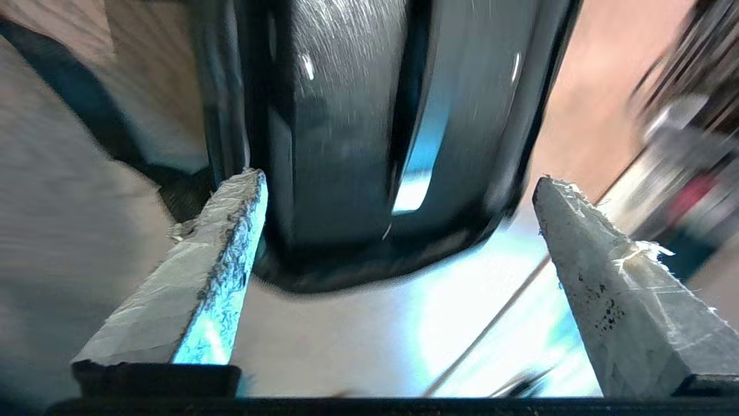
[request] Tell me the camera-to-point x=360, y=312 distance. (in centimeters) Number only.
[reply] 49.7
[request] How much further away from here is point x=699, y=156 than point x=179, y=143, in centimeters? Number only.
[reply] 33.1
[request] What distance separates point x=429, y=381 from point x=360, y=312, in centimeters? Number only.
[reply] 32.0
